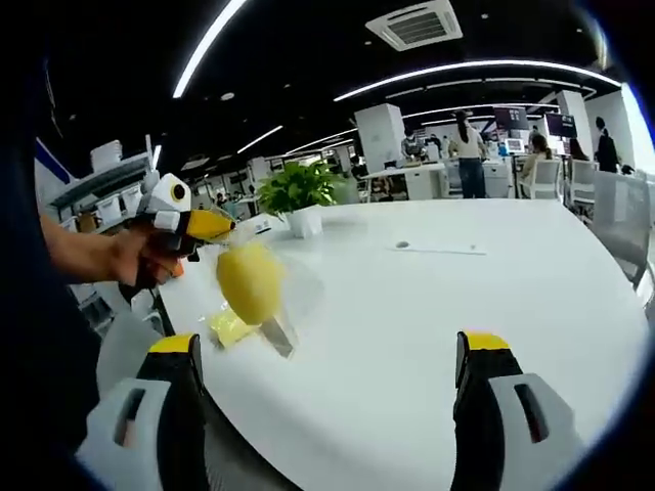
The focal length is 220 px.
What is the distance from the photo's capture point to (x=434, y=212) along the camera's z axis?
83.2 cm

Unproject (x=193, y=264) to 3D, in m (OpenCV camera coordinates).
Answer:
(-0.716, 0.122, 0.979)

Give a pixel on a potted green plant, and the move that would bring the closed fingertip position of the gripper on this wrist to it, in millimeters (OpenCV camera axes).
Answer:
[297, 189], offset (-132, -252, 673)

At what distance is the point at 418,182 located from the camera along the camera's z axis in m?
2.927

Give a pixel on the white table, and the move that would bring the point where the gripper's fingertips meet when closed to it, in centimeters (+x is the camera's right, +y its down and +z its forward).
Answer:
[430, 307], offset (17.1, 6.3, 21.7)

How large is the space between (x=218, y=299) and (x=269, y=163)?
582.4cm

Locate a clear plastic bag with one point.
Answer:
(268, 307)

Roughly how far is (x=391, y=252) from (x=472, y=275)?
25.0 centimetres

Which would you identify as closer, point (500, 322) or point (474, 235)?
point (500, 322)

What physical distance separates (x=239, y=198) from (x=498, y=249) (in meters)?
6.317

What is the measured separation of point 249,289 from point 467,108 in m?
7.332

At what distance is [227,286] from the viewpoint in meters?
0.158

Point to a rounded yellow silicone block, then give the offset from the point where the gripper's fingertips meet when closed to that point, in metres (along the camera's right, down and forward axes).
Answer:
[251, 281], offset (-0.071, -0.024, 0.030)

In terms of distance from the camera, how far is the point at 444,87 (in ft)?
12.089

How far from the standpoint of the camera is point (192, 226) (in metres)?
0.193

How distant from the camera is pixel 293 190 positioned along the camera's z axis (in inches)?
31.06

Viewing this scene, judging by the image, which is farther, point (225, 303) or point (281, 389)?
point (225, 303)

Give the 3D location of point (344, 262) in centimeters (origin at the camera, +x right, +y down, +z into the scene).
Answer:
(4.4, 6.0, 61.3)

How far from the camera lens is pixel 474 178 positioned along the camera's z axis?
212.7 centimetres

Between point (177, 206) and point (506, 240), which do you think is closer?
point (177, 206)

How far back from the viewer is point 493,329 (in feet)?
0.784
